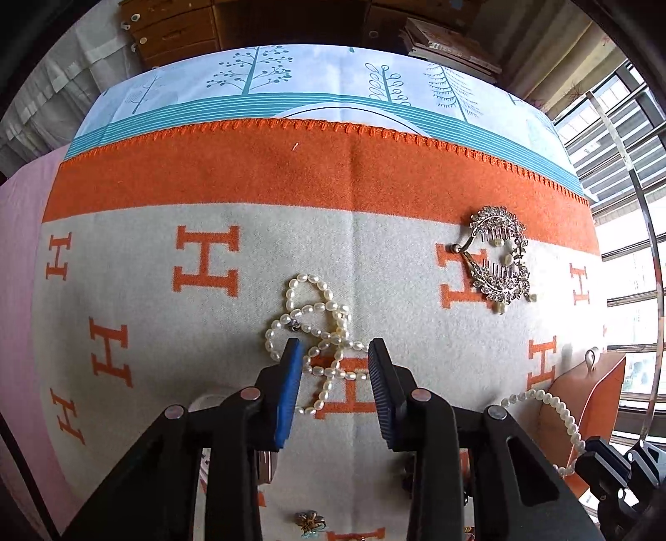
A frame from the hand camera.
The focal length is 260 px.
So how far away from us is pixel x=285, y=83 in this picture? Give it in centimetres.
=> 17.5
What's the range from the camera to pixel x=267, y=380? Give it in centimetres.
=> 9.1
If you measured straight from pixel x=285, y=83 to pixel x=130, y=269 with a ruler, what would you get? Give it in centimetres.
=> 20.0
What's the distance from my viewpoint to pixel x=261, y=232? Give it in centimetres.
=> 15.1
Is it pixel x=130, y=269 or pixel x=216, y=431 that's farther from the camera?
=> pixel x=130, y=269
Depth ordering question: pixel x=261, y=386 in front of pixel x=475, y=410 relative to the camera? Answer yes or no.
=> Yes
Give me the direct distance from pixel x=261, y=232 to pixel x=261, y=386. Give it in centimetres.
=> 9.5
